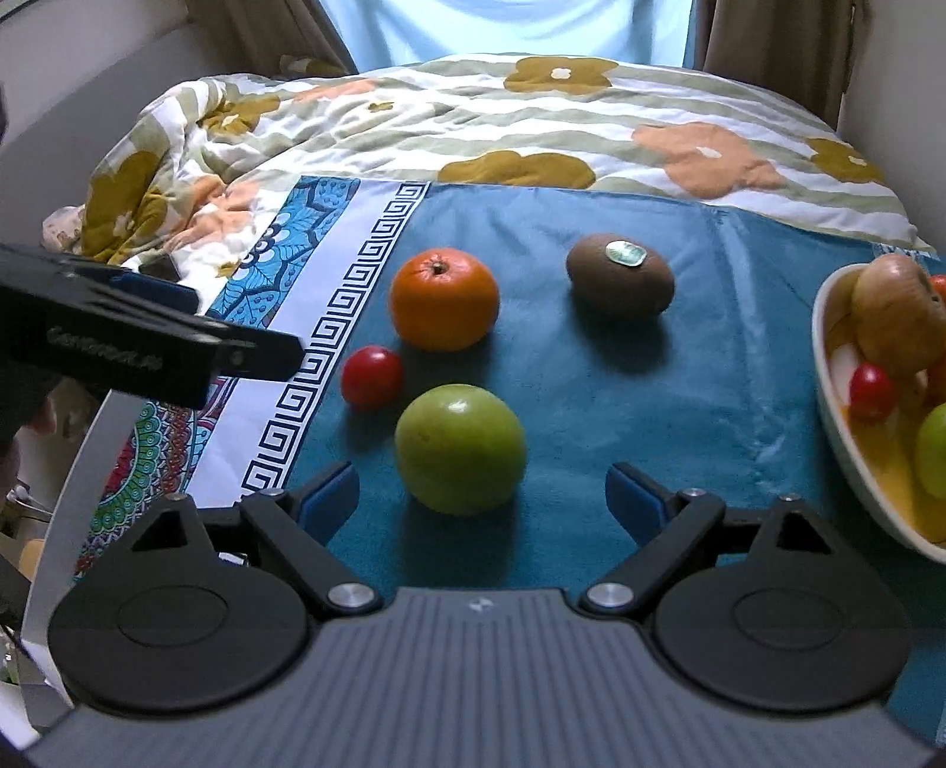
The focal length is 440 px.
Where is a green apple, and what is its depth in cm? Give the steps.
Location: (458, 438)
Opposite edges: (395, 449), (526, 449)
Apparent span = 526 - 395 = 131 px
Actual span ≈ 5.1 cm
Distance from the camera = focal length × actual span / apparent span = 440 × 5.1 / 131 = 17.1 cm
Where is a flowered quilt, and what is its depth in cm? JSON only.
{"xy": [211, 158], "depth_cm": 81.0}
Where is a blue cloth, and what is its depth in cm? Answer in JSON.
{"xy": [382, 33], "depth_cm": 123.0}
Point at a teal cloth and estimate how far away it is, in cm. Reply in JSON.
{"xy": [701, 396], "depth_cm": 20.6}
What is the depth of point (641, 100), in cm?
81.0
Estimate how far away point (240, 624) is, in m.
0.04
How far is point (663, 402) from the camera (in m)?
0.21
